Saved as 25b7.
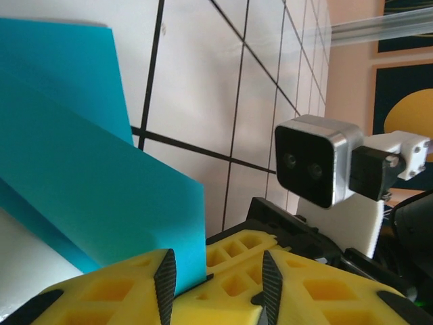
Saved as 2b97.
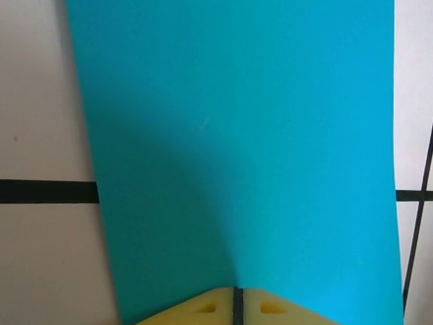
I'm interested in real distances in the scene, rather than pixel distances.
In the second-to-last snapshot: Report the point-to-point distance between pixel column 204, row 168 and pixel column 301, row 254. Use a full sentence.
The estimated distance from pixel column 301, row 254 to pixel column 204, row 168 is 3.3 inches.
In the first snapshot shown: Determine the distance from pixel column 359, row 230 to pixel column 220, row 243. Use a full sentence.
In the real scene, pixel column 359, row 230 and pixel column 220, row 243 are separated by 2.9 inches, point to point.
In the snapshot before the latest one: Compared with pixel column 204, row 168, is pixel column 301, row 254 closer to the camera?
yes
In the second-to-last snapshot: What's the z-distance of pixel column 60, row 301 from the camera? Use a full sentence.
The range from the camera to pixel column 60, row 301 is 2.4 inches.
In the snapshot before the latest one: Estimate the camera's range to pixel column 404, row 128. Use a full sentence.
In camera coordinates, pixel column 404, row 128 has a depth of 25.5 inches.
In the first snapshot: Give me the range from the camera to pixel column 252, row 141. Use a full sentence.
The z-distance from the camera to pixel column 252, row 141 is 10.1 inches.
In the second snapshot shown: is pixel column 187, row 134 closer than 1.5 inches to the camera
no
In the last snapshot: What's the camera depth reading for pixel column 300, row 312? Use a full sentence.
The camera's distance to pixel column 300, row 312 comes out to 3.0 inches.
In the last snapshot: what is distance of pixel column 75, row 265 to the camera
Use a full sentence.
The distance from the camera to pixel column 75, row 265 is 2.8 inches.
